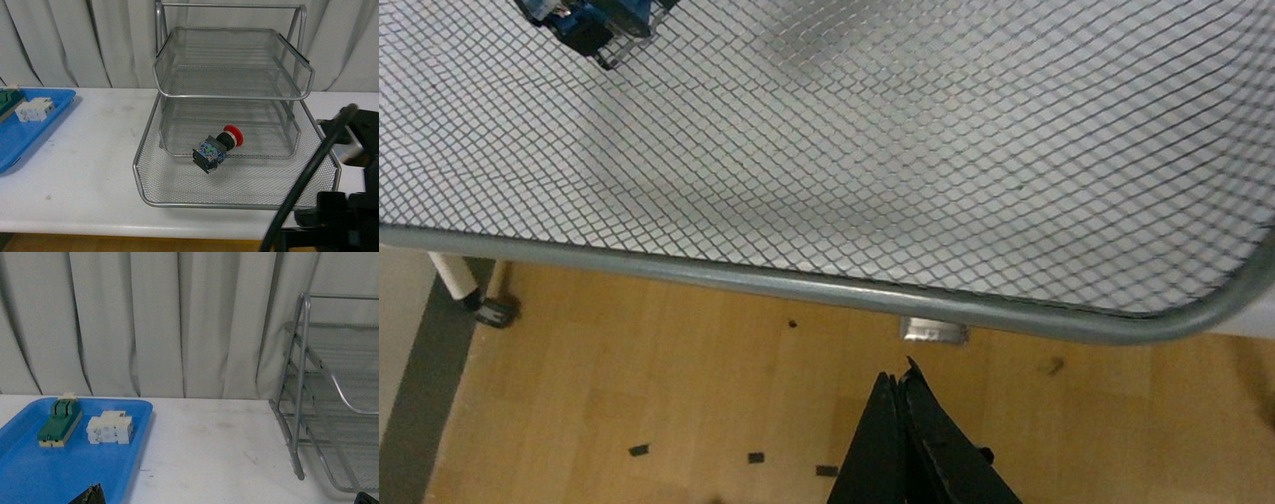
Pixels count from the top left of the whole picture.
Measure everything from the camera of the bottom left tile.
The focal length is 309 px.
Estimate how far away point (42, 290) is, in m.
0.613
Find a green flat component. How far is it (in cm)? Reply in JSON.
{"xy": [60, 424], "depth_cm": 58.9}
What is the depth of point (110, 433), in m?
0.573
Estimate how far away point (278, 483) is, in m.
0.497
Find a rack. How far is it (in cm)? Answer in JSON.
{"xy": [300, 389], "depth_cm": 52.1}
